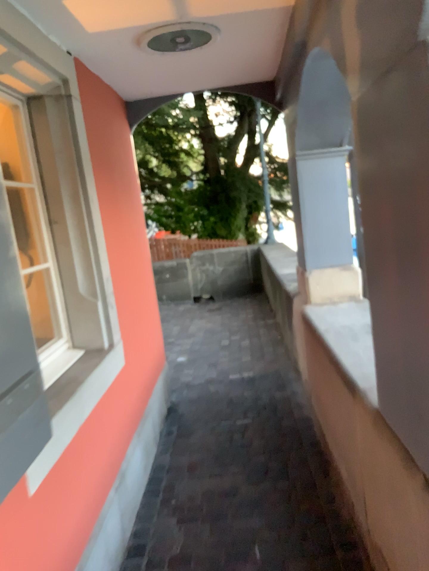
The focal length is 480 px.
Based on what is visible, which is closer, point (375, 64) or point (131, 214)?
point (375, 64)

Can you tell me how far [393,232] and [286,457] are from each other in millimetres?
1853

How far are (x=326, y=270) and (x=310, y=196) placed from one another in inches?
18.8

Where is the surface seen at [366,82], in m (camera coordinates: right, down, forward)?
(0.38, -0.49, 1.21)

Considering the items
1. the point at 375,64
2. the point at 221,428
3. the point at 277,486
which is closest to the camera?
the point at 375,64

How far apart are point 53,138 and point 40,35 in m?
0.44

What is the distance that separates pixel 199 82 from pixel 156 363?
1905 millimetres

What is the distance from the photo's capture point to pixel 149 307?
11.1 ft

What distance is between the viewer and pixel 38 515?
1398 millimetres

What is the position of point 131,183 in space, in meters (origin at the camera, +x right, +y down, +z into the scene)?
(-0.49, -0.59, 2.92)

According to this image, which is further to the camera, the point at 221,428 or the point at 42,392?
the point at 221,428

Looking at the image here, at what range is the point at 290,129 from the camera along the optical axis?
2836 mm

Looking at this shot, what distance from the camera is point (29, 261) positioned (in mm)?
2301

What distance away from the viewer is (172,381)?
404 centimetres

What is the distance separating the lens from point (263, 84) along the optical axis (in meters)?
3.19

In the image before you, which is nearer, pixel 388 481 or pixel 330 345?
pixel 388 481

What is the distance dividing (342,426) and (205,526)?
2.55ft

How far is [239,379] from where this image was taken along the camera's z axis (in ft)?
12.9

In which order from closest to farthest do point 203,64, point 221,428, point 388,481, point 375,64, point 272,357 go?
point 375,64, point 388,481, point 203,64, point 221,428, point 272,357

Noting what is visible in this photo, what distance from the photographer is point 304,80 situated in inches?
93.9

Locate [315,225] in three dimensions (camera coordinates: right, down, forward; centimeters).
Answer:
(64, -34, 302)

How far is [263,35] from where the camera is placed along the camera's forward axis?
2.31 metres

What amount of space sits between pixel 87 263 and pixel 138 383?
901 mm
